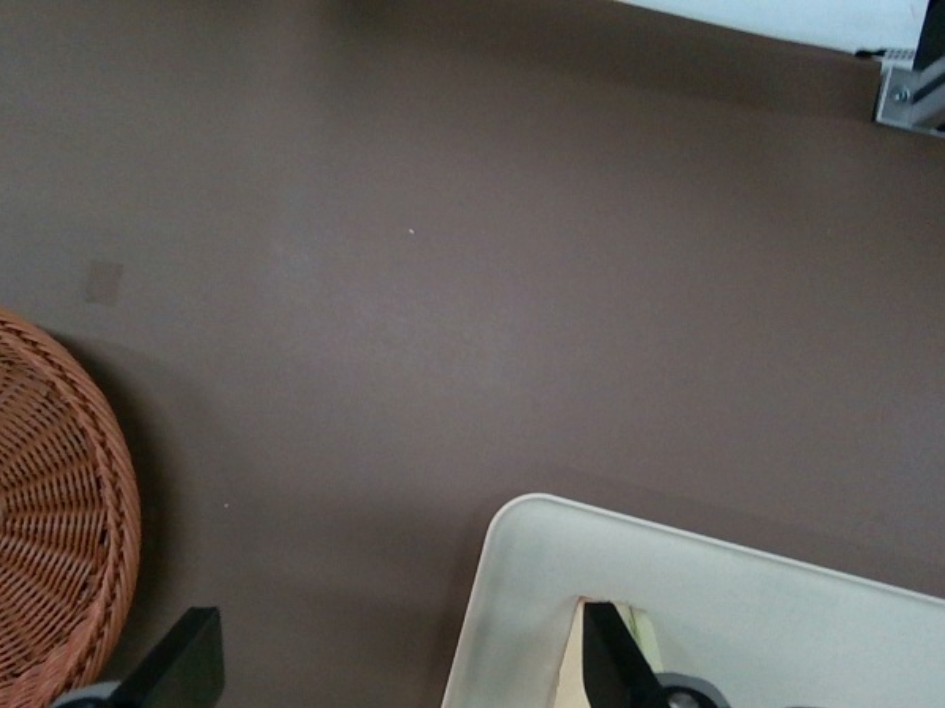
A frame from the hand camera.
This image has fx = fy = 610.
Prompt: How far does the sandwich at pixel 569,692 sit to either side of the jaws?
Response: right: 0.094 metres

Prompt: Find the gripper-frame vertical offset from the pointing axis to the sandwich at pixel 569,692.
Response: down: 0.180 metres

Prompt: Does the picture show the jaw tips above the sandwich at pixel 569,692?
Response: yes

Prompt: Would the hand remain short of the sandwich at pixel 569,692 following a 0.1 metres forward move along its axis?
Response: yes

